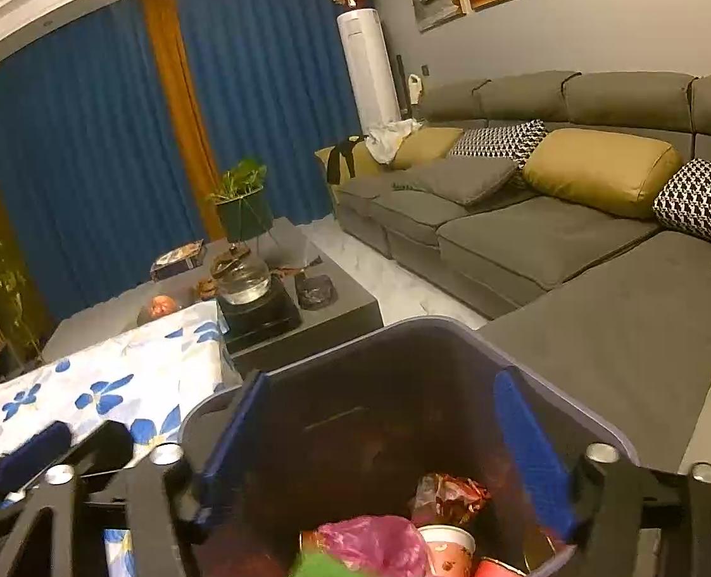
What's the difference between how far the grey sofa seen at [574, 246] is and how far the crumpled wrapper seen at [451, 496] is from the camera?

702 millimeters

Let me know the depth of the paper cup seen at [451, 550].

284 millimeters

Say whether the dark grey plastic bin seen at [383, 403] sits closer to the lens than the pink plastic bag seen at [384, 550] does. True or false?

false

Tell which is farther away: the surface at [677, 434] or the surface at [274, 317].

the surface at [274, 317]

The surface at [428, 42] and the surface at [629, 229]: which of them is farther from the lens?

the surface at [428, 42]

